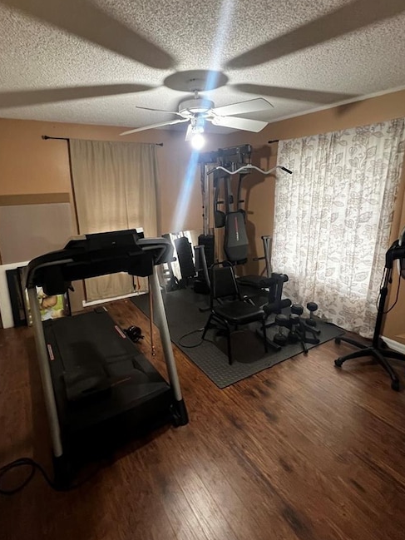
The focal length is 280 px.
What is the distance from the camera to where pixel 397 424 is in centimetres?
209

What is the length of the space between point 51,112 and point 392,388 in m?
4.08

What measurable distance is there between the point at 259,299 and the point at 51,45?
10.4 ft

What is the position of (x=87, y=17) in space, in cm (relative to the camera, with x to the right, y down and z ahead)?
(-55, -121, 120)

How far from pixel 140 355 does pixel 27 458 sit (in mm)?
941

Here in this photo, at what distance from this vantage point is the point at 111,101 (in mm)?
2430

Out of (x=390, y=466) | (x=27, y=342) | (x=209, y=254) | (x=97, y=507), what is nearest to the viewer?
(x=97, y=507)

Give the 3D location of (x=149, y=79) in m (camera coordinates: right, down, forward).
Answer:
(-0.41, -1.44, 1.96)

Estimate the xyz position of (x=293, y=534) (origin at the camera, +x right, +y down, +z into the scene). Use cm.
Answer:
(42, 125, 146)

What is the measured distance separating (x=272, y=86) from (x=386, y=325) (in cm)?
253

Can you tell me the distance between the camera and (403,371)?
103 inches

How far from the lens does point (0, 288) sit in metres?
3.17

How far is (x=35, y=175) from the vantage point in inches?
124

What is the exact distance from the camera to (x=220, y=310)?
2.79 m

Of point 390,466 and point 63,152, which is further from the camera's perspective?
point 63,152

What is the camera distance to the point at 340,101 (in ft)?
9.13

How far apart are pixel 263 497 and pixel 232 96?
297 centimetres

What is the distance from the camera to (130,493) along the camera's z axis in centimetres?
159

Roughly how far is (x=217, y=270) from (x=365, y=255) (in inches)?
59.9

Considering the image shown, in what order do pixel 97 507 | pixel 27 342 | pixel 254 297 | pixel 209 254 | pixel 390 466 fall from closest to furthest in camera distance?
pixel 97 507 < pixel 390 466 < pixel 27 342 < pixel 254 297 < pixel 209 254

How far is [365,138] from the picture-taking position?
2.71 metres

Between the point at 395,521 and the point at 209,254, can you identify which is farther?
the point at 209,254

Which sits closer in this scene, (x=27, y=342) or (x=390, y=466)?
(x=390, y=466)
